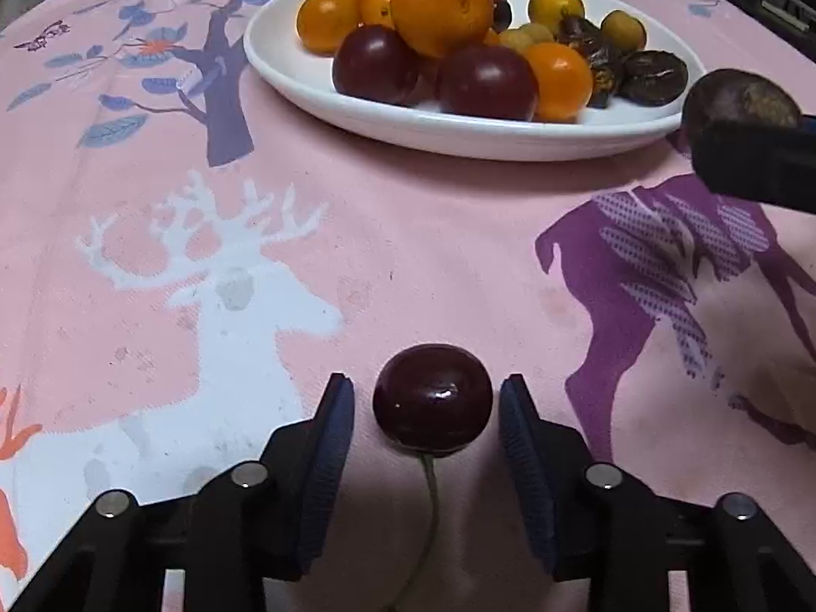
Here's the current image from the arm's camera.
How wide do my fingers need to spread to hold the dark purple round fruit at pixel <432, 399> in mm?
29 millimetres.

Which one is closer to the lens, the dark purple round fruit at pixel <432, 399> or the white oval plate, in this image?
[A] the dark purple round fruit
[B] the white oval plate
[A] the dark purple round fruit

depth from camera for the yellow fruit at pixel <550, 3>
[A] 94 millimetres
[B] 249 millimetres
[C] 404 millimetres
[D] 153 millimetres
[B] 249 millimetres

